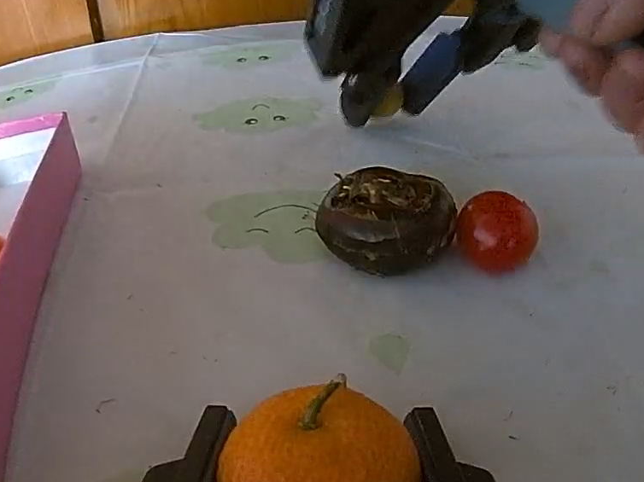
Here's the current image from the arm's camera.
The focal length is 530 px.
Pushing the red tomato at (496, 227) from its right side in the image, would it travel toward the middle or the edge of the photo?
the middle

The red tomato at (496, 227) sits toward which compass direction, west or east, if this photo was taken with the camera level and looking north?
east

